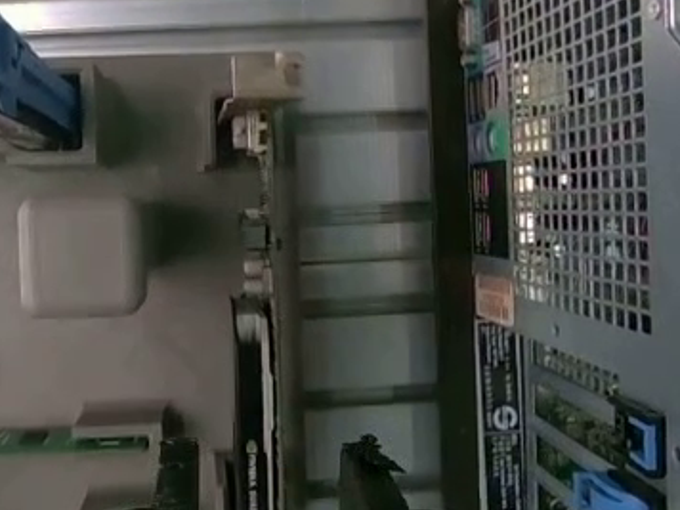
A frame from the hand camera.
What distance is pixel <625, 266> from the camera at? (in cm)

21 centimeters or so.

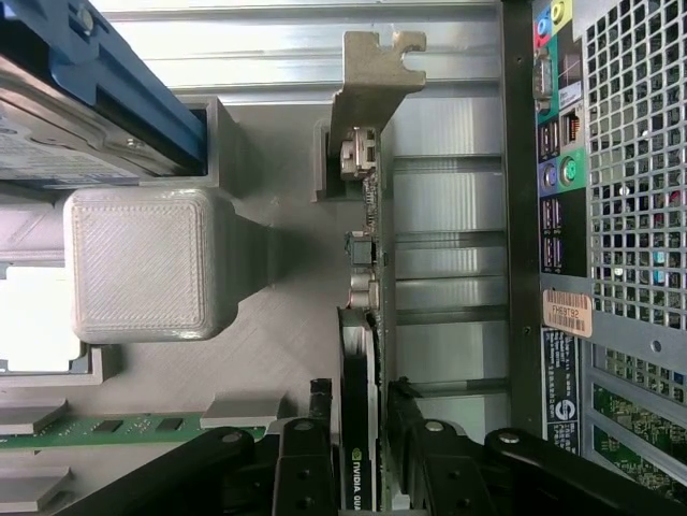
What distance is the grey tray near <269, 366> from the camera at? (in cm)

22 centimeters or so.

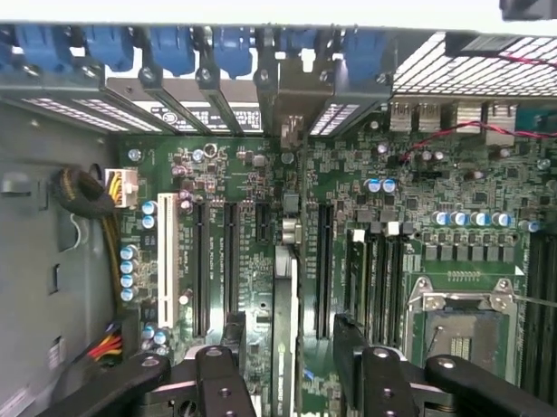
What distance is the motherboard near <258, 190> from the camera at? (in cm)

24 centimeters or so.

